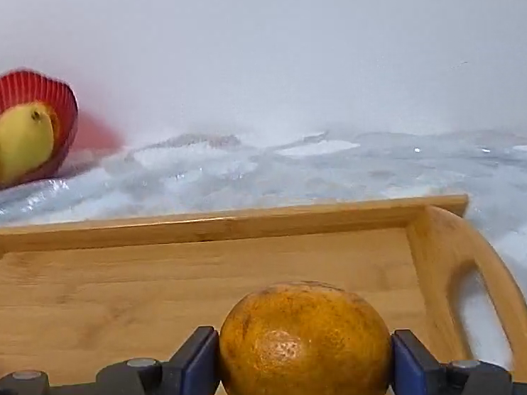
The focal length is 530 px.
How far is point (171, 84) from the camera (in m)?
0.657
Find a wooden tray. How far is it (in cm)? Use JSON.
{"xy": [80, 297], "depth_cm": 30.3}
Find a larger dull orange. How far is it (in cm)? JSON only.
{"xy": [305, 352], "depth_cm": 12.2}
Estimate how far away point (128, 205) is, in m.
0.446
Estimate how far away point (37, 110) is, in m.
0.500
